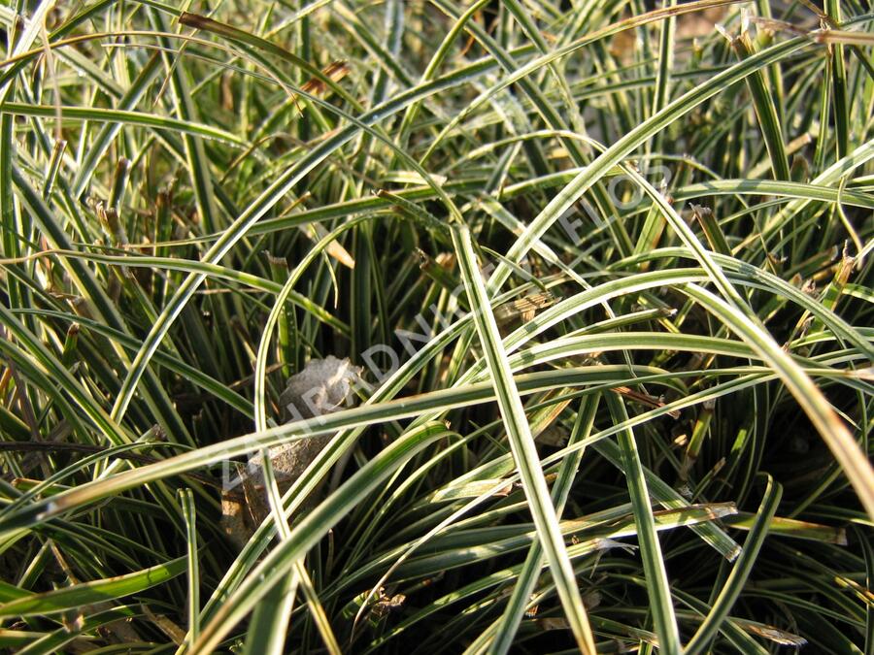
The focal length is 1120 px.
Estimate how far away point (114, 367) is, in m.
0.268
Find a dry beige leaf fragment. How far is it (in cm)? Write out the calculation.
Pixel: (295, 454)
Edges: (229, 538), (344, 359)
Apparent span = √((344 − 229)² + (538 − 359)²) = 213 px
True span ≈ 5.0 cm
Depth = focal length × true span / apparent span = 1120 × 5.0 / 213 = 26.3 cm
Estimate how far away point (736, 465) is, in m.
0.270
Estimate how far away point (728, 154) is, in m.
0.343
